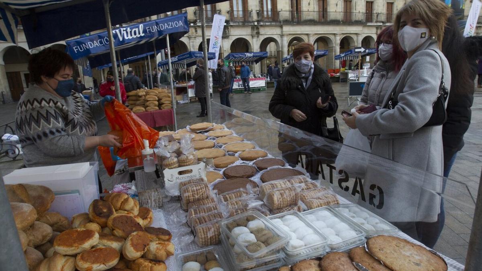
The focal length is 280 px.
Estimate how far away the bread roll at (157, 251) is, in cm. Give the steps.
Edge pixels: (144, 253), (174, 253)
True size ≈ 13.0 cm
Size in the image = 174 − 144 = 30 px
Distance from the camera = focal length × true size ÷ size in the image = 280 × 13.0 ÷ 30 = 121.3 cm
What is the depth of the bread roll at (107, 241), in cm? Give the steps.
Edge pixels: (98, 239), (123, 245)
True size ≈ 10.0 cm
Size in the image = √((123 − 98)² + (245 − 239)²) = 26 px
Distance from the camera = focal length × true size ÷ size in the image = 280 × 10.0 ÷ 26 = 107.7 cm
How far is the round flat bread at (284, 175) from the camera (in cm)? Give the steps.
Edge pixels: (260, 179), (301, 171)
True size ≈ 32.7 cm
Size in the image = √((301 − 260)² + (179 − 171)²) = 42 px
Distance from the camera = focal length × true size ÷ size in the image = 280 × 32.7 ÷ 42 = 218.0 cm
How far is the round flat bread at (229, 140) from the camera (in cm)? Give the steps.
Edge pixels: (216, 143), (242, 137)
True size ≈ 32.5 cm
Size in the image = √((242 − 216)² + (143 − 137)²) = 27 px
Distance from the camera = focal length × true size ÷ size in the image = 280 × 32.5 ÷ 27 = 337.0 cm
